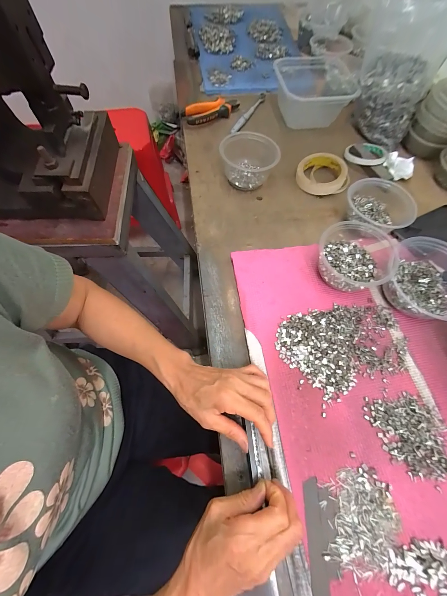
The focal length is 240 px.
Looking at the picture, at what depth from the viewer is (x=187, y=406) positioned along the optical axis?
29.2 centimetres

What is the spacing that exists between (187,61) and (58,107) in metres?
0.501

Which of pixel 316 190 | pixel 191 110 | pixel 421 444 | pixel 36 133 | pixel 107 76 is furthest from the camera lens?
pixel 107 76

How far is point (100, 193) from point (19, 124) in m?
0.148

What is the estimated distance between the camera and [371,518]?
0.902 feet

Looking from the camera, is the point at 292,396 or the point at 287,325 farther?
the point at 287,325

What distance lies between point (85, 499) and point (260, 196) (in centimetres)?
58.4

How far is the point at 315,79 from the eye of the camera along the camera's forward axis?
693mm

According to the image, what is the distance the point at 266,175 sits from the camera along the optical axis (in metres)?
0.509

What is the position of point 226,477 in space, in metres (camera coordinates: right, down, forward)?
(0.003, 0.227, 0.302)

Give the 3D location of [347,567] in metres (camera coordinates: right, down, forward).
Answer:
(0.135, 0.293, 0.261)

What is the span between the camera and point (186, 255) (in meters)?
1.059

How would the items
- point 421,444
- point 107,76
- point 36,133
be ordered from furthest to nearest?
point 107,76, point 36,133, point 421,444

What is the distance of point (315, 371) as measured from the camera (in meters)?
0.343

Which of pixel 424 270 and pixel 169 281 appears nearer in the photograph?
pixel 424 270

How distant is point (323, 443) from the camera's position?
1.017 ft

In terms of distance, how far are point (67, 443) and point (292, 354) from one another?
0.968ft

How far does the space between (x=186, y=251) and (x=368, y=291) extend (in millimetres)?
790

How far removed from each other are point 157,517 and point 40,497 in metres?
0.229

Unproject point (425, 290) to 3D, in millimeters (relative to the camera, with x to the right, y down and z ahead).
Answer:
(337, -13, 400)

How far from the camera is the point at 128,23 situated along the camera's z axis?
740 millimetres

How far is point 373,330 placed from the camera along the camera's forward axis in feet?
1.225

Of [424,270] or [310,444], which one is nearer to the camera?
[310,444]
